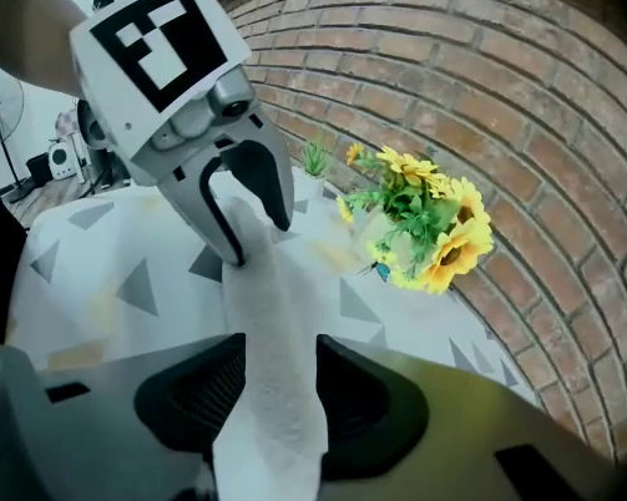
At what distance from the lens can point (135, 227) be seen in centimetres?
18.7

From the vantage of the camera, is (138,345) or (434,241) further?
(434,241)

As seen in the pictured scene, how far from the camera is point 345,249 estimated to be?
11.84 inches

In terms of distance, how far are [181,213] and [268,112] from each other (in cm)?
57.8

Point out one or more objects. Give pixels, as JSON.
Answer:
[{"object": "towel", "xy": [274, 343]}]

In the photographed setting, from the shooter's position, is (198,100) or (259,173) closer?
(198,100)

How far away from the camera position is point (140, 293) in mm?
140

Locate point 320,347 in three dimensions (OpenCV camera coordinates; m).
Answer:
(0.005, 0.050, 0.092)

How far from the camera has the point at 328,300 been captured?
221 millimetres

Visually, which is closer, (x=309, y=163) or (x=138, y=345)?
(x=138, y=345)

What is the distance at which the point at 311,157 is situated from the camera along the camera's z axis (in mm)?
338

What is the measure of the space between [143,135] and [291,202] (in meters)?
0.13

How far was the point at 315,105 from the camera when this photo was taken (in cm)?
39.3

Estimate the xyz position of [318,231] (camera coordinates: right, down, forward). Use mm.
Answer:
(9, -32, 312)

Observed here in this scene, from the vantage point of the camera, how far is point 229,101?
0.08 m

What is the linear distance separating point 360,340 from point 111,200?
0.42m

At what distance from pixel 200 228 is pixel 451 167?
14.27 inches

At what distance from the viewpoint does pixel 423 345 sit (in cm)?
22.0
